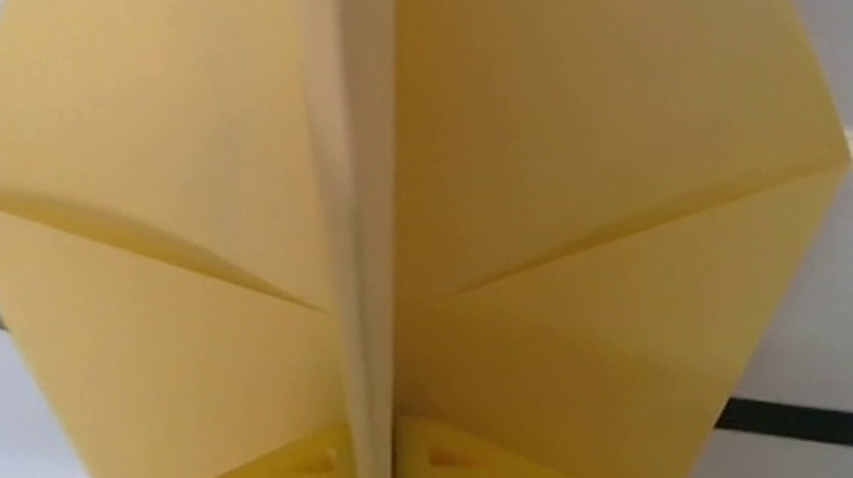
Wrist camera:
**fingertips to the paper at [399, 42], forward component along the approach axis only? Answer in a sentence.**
To be level with the paper at [399, 42], the gripper must still advance 0.014 m.

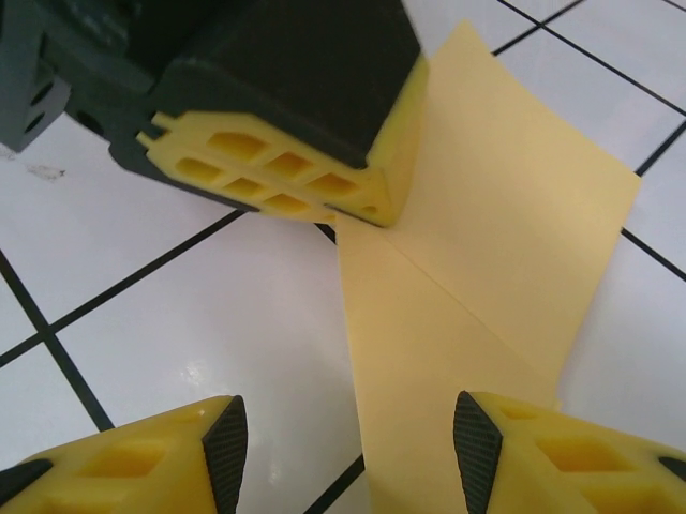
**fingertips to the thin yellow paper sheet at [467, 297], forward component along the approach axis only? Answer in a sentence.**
To be level with the thin yellow paper sheet at [467, 297], the gripper must still advance 0.066 m.

